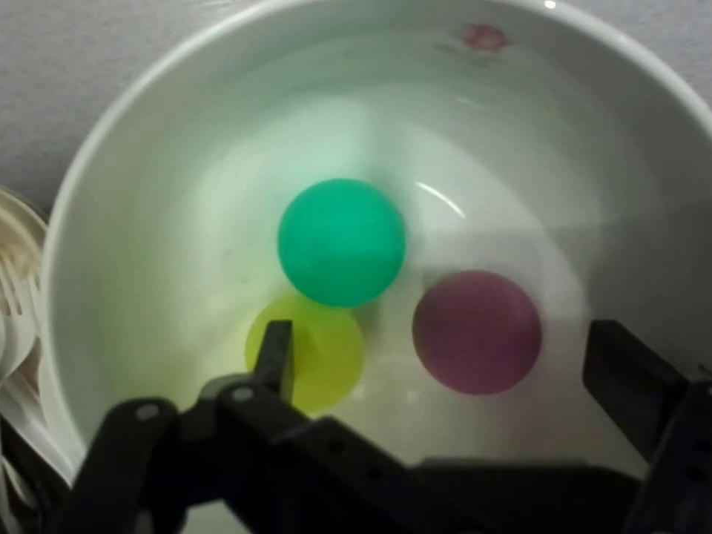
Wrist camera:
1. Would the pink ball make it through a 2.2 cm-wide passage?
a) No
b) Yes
a) No
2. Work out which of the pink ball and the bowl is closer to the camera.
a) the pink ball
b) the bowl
b) the bowl
